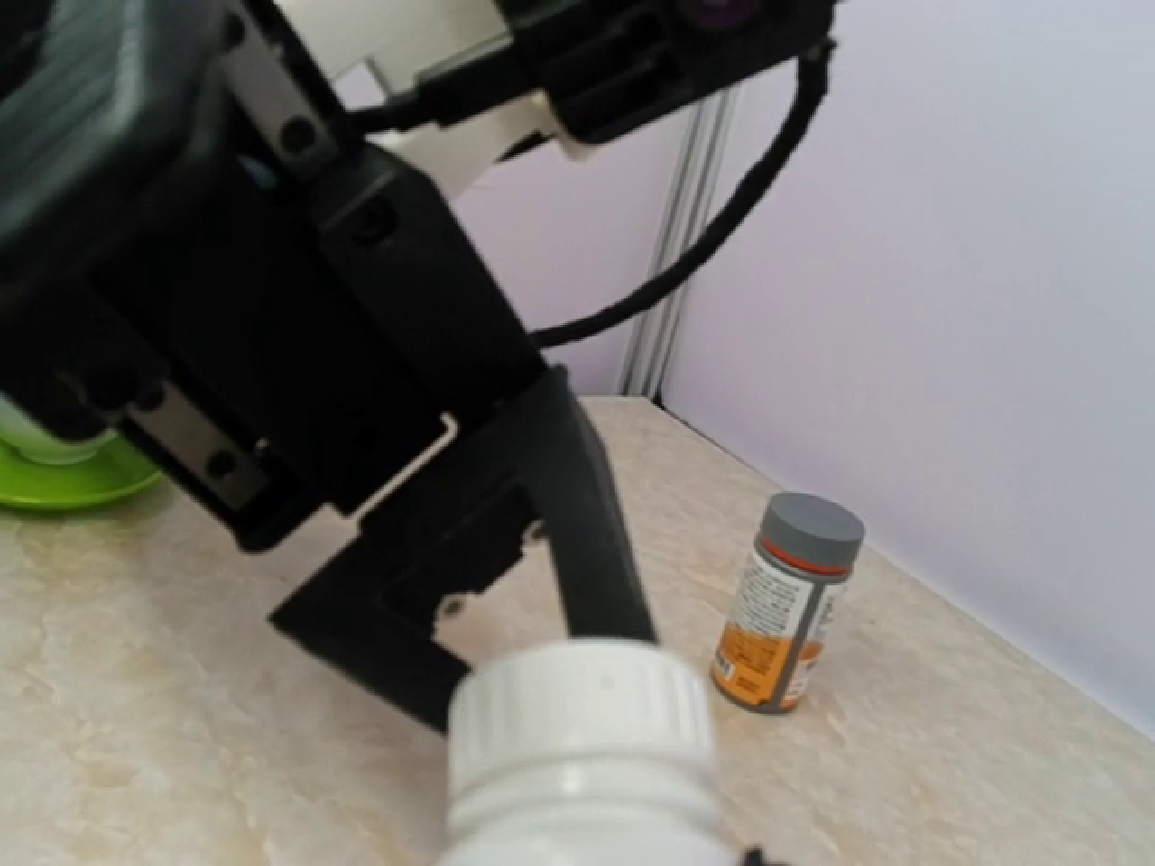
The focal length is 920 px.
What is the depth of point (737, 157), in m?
0.877
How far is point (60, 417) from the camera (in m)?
0.126
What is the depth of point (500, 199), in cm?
81.7
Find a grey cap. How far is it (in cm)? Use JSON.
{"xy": [814, 527], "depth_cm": 43.9}
